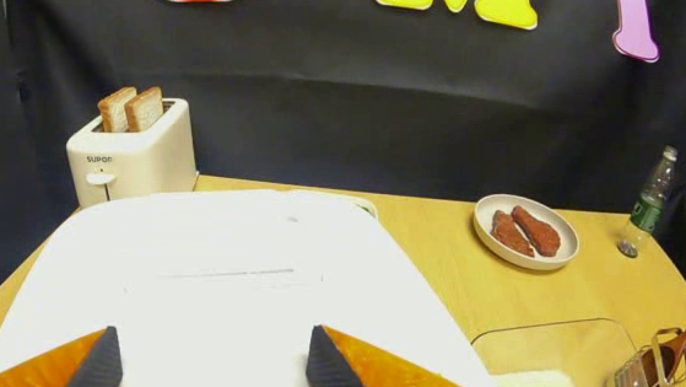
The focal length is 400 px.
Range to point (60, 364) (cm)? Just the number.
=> 10
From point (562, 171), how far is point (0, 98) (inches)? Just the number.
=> 48
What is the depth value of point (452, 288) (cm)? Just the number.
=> 48
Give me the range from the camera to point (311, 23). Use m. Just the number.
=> 0.64
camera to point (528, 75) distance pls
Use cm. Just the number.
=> 71
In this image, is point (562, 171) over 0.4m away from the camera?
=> Yes
